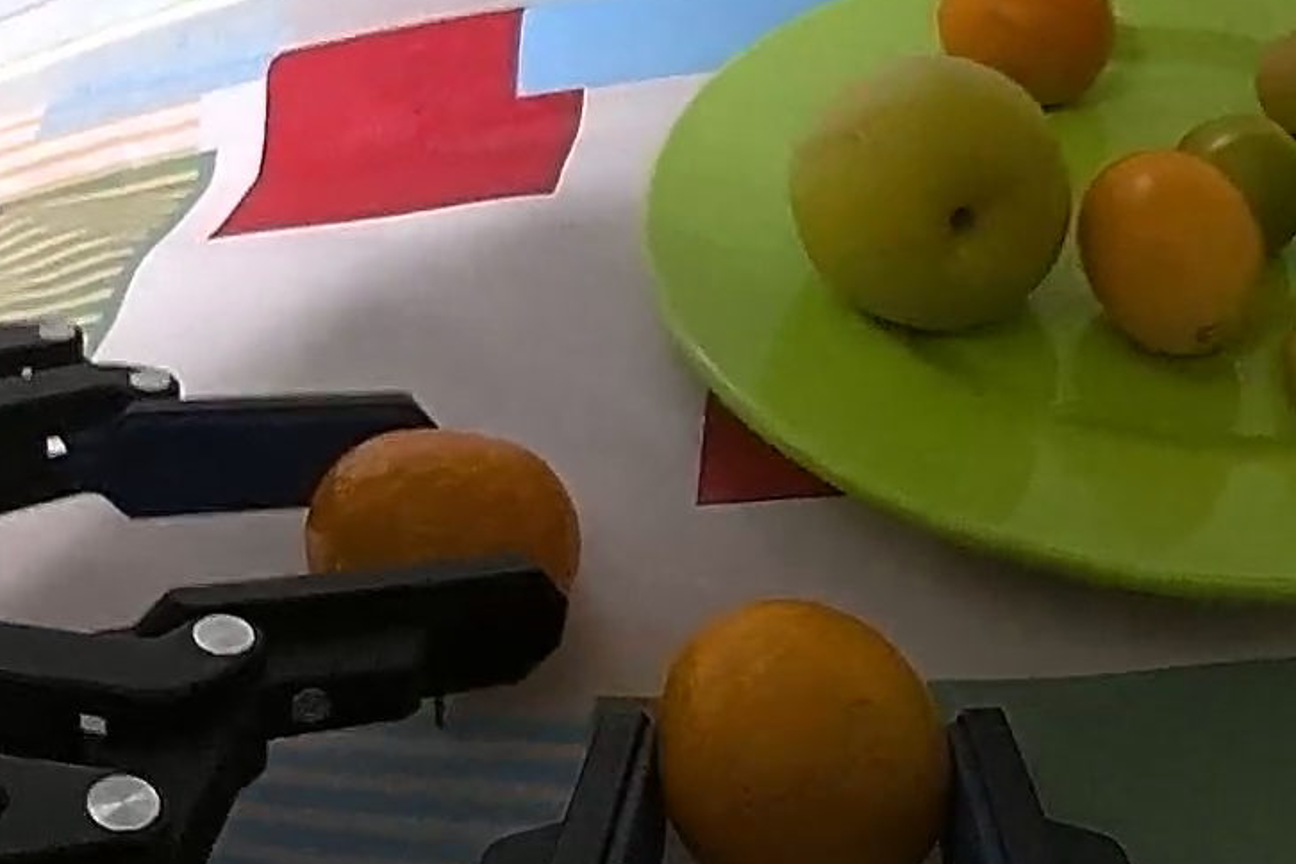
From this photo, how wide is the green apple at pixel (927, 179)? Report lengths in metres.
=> To grasp the green apple at pixel (927, 179), the gripper must open about 0.047m.
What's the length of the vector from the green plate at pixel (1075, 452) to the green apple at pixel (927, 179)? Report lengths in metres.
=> The distance of the green plate at pixel (1075, 452) from the green apple at pixel (927, 179) is about 0.050m.
